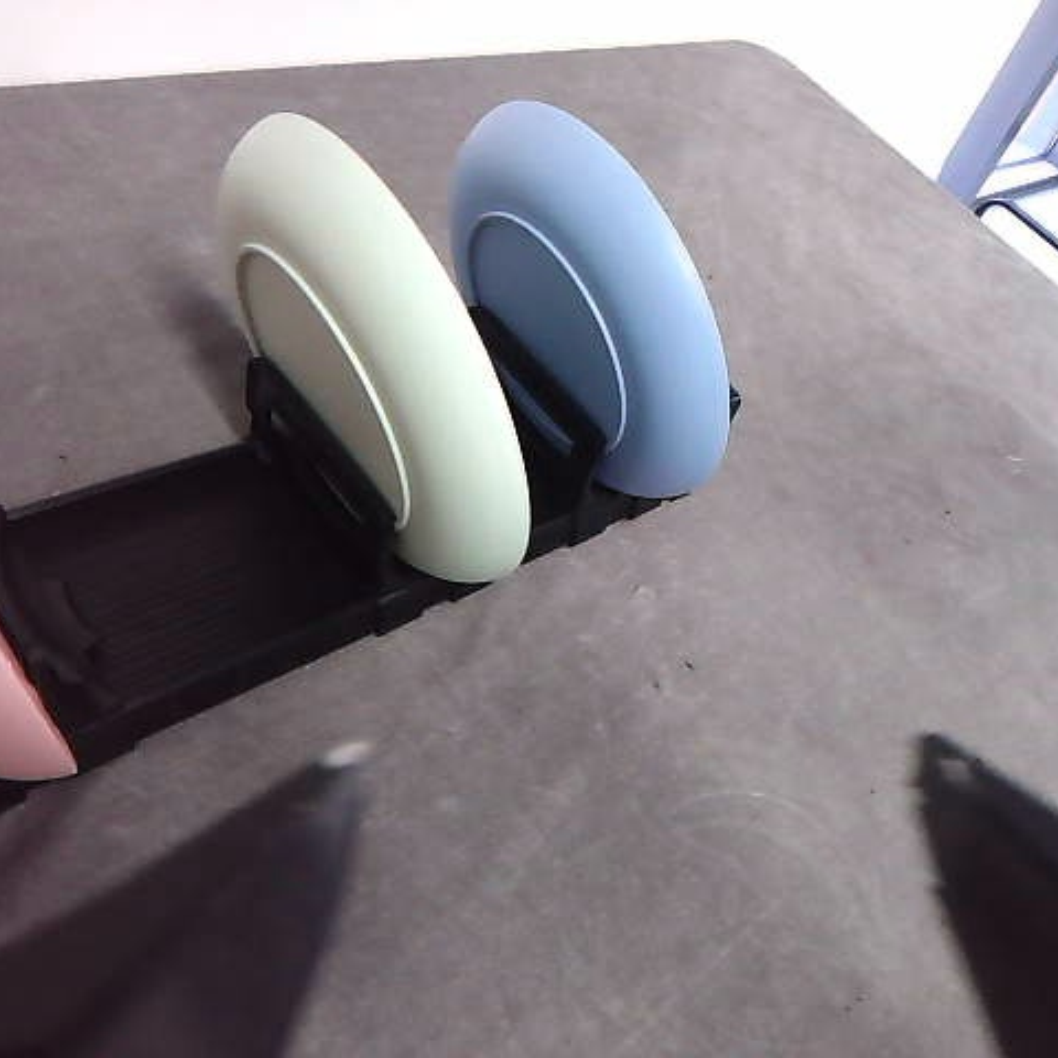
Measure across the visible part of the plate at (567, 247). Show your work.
Physical span ≈ 18.3 cm
Edge pixels: (474, 129), (717, 462)
Apparent span = √((717 − 474)² + (462 − 129)²) = 412 px
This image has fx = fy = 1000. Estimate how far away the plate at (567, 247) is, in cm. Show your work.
Depth = focal length × physical span / apparent span = 1000 × 18.3 / 412 = 44.4 cm
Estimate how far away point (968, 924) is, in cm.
10.6
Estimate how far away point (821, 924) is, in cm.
43.7
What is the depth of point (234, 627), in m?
0.43
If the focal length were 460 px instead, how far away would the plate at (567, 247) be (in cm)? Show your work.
Depth = focal length × physical span / apparent span = 460 × 18.3 / 412 = 20.4 cm
